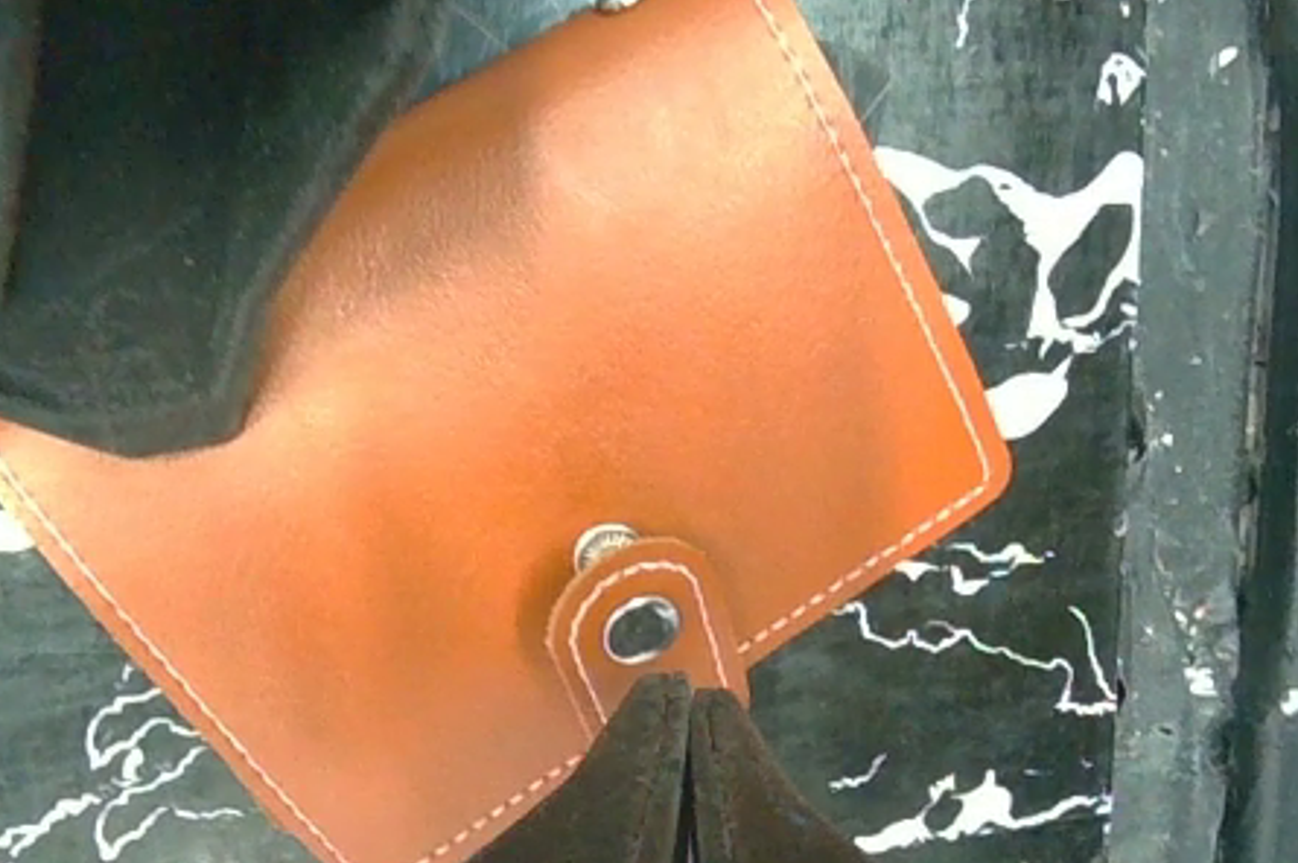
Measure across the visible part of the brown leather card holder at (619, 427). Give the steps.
Physical size: about 10.4 cm
Edge pixels: (152, 673), (892, 195)
Size in pixels = sqrt((892 - 152)^2 + (673 - 195)^2) = 881 px
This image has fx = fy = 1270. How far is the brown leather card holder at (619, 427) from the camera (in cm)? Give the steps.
Distance = focal length * physical size / size in pixels = 1270 * 10.4 / 881 = 15.0 cm
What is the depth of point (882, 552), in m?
0.17
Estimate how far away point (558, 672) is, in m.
0.16
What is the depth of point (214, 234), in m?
0.10
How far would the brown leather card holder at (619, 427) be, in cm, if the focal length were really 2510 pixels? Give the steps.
Distance = focal length * physical size / size in pixels = 2510 * 10.4 / 881 = 29.6 cm
